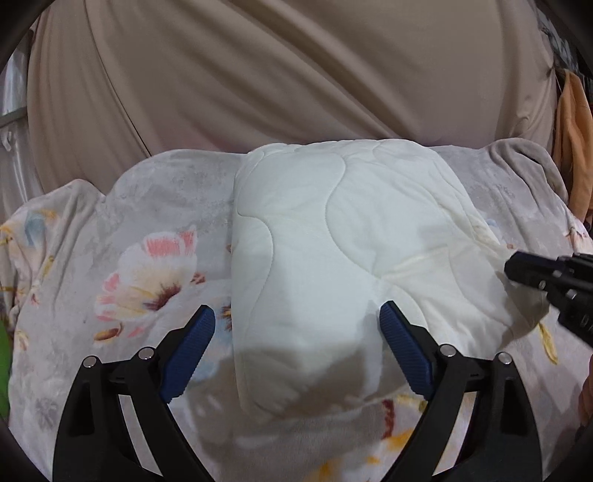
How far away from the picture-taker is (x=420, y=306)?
11.6 centimetres

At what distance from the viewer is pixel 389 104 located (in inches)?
15.15

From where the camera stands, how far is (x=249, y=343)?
0.376 ft

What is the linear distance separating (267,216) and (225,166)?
0.312 metres

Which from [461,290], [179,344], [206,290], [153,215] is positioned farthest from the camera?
[153,215]

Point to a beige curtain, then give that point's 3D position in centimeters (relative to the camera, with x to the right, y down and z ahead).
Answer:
(282, 74), at (-2.4, -30.8, 33.7)

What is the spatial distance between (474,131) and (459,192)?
0.455m

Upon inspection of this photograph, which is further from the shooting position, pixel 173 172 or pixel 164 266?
pixel 173 172

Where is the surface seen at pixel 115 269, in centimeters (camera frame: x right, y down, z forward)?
(-27.6, 3.9, 27.2)

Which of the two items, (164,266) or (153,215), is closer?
(164,266)

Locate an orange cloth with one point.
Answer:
(573,148)

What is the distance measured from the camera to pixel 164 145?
0.417m

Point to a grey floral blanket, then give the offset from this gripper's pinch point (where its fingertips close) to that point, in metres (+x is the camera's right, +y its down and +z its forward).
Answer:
(148,237), offset (-0.227, -0.044, 0.175)

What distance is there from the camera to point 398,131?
1.428 ft

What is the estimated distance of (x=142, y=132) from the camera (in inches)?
15.05

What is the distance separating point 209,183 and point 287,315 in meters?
0.344

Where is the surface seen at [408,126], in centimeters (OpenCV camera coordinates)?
(25.7, -26.4, 42.4)

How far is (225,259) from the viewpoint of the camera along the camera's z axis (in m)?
0.280

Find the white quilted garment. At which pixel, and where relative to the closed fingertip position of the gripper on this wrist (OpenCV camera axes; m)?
(334, 230), offset (0.026, -0.043, 0.017)

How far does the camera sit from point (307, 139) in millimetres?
448

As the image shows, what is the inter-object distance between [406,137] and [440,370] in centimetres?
52.4
